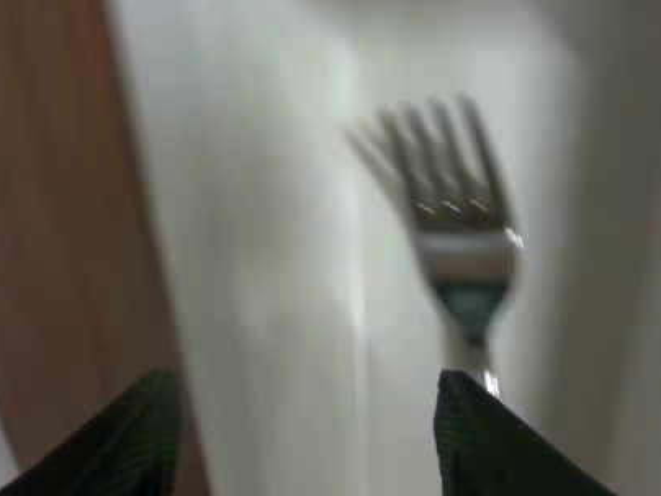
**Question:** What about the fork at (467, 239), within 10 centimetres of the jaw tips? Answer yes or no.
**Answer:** Yes.

